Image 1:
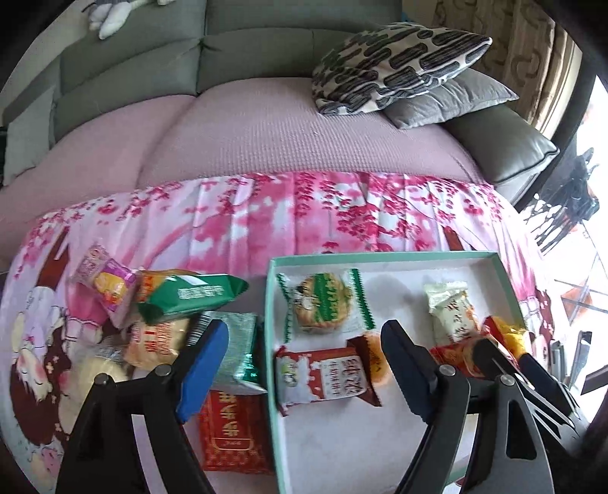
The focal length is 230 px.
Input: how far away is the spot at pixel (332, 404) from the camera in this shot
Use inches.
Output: 6.5in
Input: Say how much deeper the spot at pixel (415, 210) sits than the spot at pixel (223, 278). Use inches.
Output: 4.2in
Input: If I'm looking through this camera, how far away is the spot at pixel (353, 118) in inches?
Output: 15.6in
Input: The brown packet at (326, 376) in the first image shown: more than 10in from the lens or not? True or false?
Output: false
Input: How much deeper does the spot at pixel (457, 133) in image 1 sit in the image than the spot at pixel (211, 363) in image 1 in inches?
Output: 13.8in
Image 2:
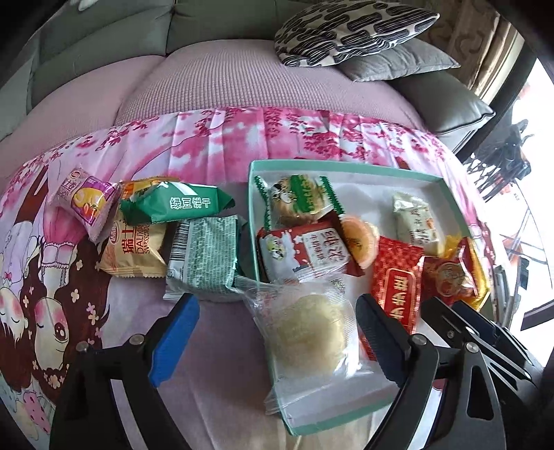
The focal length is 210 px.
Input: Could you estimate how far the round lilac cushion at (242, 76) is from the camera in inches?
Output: 12.6in
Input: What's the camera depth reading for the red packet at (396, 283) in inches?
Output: 6.7in
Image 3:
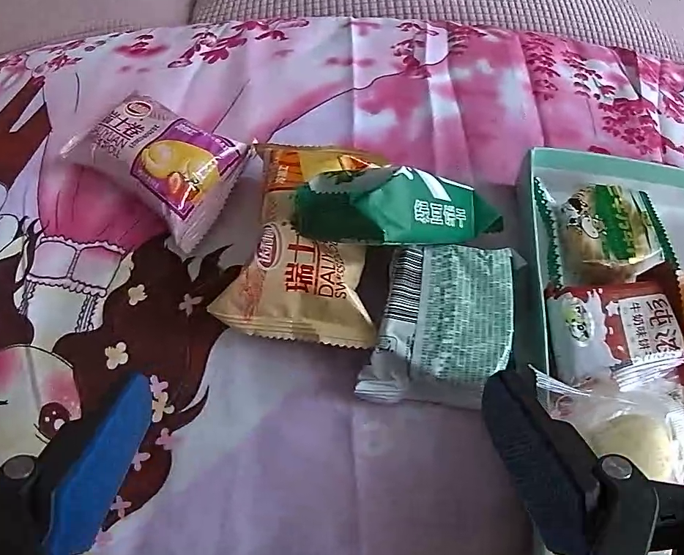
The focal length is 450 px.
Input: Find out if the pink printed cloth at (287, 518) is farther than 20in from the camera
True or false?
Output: false
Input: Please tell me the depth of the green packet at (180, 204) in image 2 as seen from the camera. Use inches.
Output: 5.4in
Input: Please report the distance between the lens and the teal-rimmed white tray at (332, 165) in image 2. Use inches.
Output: 8.3in
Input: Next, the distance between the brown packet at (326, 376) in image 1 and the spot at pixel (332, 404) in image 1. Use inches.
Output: 1.4in
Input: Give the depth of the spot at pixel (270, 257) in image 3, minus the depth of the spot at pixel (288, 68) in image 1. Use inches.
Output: -16.4in
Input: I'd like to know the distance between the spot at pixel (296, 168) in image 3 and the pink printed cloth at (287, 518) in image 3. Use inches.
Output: 5.8in
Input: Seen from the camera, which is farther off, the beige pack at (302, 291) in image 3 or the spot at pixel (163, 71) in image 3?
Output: the spot at pixel (163, 71) in image 3
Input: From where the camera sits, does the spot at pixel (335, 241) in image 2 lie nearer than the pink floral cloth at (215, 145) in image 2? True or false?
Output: true
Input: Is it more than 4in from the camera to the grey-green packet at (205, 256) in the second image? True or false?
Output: true
